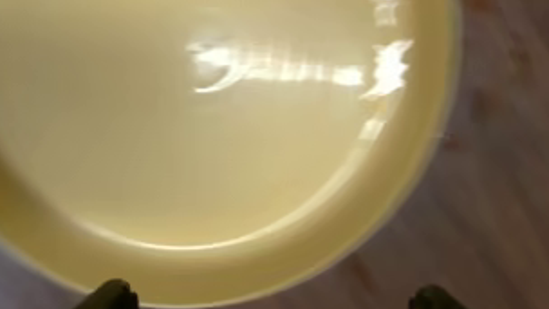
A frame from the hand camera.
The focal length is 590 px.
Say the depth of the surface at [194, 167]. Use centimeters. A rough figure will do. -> 22
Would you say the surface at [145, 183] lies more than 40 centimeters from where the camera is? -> Nope.
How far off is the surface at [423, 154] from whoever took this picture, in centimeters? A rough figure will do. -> 23
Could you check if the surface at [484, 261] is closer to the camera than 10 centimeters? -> Nope.
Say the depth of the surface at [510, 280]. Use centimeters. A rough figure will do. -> 28
